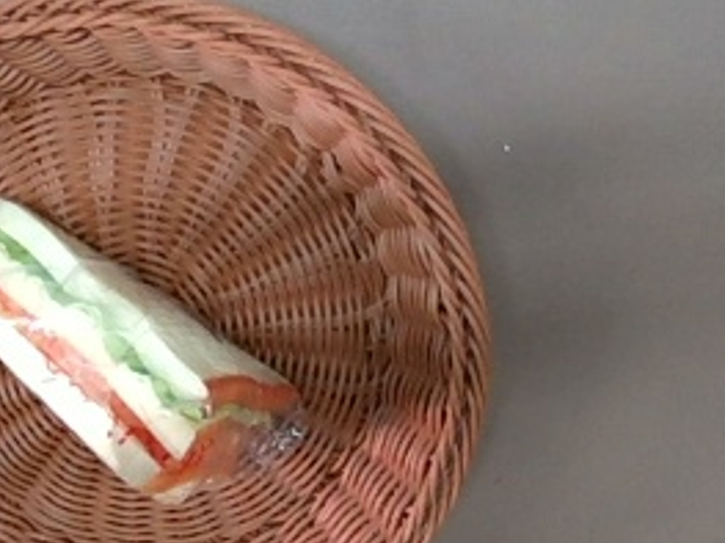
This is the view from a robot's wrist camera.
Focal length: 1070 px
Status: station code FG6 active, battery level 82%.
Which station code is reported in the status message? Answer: The reported station code is FG6.
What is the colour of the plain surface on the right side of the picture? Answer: Grey.
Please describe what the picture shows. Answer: The picture shows a wrapped sandwich with green and red fillings lying in a round wicker basket on a plain grey surface.
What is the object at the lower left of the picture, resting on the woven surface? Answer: It is a sandwich in clear wrapping.
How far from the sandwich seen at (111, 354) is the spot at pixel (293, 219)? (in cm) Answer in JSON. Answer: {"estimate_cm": 11.2}
